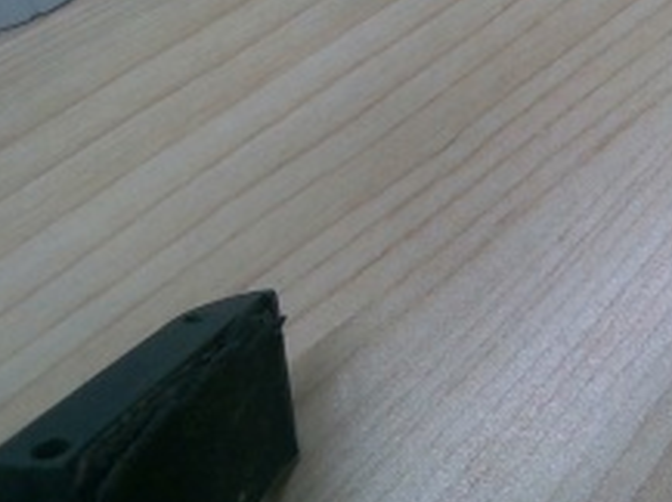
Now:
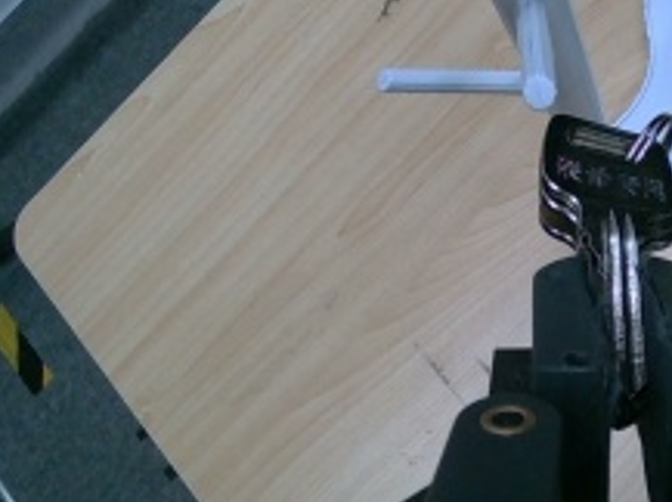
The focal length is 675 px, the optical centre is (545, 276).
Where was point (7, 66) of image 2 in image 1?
out of view
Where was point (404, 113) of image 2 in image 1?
out of view
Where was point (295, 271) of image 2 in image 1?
out of view
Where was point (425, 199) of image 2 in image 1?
out of view
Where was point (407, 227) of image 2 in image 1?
out of view
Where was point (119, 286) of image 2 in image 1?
out of view
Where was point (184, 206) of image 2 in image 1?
out of view
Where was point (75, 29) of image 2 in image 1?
out of view
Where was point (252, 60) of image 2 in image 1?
out of view
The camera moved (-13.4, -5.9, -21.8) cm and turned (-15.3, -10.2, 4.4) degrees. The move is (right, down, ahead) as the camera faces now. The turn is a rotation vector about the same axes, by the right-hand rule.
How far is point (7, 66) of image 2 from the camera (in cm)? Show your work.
In image 1: out of view, so can't triangulate
Depth ≈ 122.0 cm
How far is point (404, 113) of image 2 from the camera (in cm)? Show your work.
In image 1: out of view, so can't triangulate
Depth ≈ 39.3 cm
